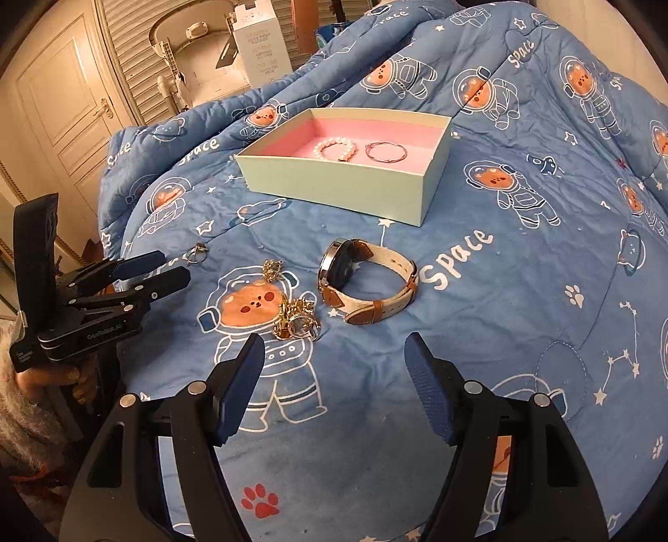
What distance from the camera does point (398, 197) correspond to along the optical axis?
0.611 feet

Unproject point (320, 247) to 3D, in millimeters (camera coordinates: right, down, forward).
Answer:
(-10, -17, 202)

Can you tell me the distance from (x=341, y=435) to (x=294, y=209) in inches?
7.66

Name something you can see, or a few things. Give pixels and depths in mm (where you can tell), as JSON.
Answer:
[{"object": "thin rose-gold bangle", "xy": [386, 152]}, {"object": "blue astronaut-bear quilt", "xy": [501, 271], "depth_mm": 157}]

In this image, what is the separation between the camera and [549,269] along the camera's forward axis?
0.15 m

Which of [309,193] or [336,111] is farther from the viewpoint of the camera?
[336,111]

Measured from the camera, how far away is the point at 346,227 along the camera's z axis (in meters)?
0.21

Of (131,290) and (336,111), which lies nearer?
(131,290)

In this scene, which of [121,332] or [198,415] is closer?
[198,415]

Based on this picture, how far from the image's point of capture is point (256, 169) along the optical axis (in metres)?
0.24

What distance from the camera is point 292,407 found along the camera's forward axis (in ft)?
0.41

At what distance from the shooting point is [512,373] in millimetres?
115

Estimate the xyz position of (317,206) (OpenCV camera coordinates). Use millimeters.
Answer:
(-15, -59, 236)

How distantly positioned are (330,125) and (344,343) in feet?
0.99

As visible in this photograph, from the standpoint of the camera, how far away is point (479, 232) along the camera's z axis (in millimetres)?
182

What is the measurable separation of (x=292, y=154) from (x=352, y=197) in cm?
16.0

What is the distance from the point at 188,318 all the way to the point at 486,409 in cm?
19.5

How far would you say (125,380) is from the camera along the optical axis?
0.14 meters
